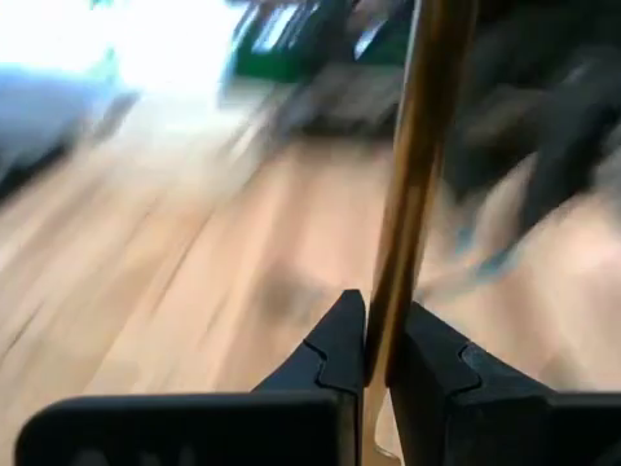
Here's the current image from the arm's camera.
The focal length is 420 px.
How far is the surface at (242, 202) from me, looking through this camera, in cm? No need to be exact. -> roughly 51 cm
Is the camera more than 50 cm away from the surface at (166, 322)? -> no
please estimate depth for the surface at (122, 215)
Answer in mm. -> roughly 491 mm
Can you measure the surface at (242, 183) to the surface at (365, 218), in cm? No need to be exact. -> roughly 17 cm
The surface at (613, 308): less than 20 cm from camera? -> no
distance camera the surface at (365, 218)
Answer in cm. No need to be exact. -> roughly 48 cm
